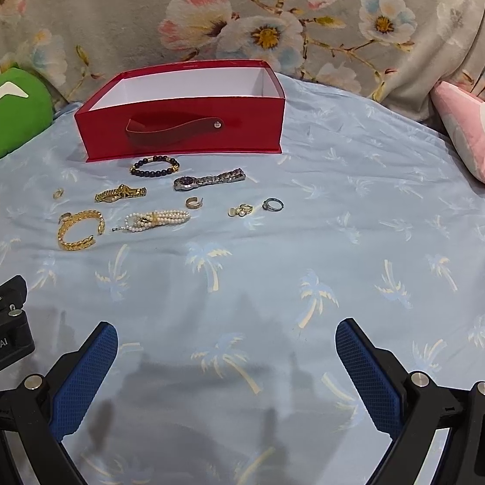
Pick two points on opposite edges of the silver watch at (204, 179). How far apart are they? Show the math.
True size ≈ 9.2 cm
Endpoints: (173, 185), (244, 173)
Size in pixels = √((244 − 173)² + (185 − 173)²) = 72 px
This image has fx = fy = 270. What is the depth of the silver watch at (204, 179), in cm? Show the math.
Depth = focal length × true size ÷ size in pixels = 270 × 9.2 ÷ 72 = 34.5 cm
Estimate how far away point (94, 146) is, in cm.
37.9
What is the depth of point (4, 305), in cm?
9.9
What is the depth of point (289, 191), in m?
0.32
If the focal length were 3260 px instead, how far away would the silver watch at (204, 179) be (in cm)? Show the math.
Depth = focal length × true size ÷ size in pixels = 3260 × 9.2 ÷ 72 = 416.6 cm
